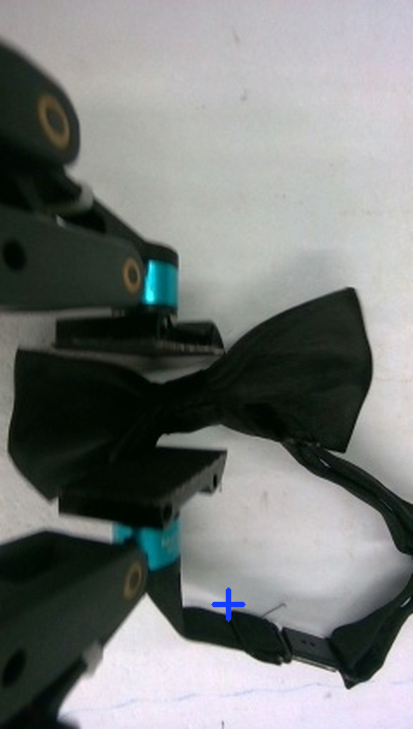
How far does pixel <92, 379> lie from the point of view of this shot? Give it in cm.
8.8
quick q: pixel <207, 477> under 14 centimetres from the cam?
Yes.
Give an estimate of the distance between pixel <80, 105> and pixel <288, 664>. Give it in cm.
18.7
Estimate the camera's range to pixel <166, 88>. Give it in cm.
10.2
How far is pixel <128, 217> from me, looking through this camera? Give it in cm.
10.5
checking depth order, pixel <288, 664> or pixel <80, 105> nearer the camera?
pixel <80, 105>
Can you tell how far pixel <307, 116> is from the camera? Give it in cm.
10.5
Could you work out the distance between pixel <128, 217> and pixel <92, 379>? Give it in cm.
4.8
